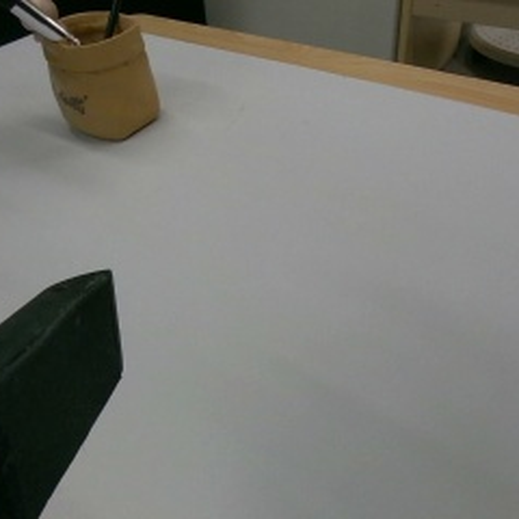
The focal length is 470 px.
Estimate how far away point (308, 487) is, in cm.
18.4
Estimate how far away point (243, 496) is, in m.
0.183
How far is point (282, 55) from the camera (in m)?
0.535
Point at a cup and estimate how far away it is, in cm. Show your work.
Position in the image: (102, 78)
Edges: (52, 88), (148, 64)
Size in pixels = √((148 - 52)² + (88 - 64)²) = 99 px
Real size ≈ 7.6 cm
Depth = focal length × real size / size in pixels = 470 × 7.6 / 99 = 36.1 cm
